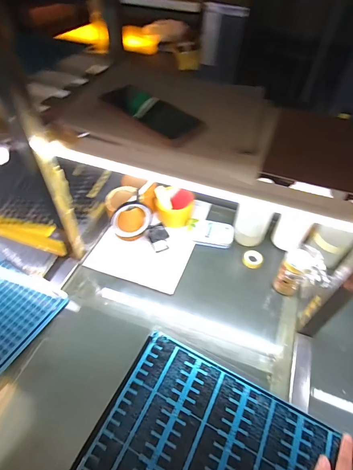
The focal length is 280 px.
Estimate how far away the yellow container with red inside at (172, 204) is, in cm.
69.1
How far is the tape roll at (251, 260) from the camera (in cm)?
64.3
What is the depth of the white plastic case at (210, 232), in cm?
67.4
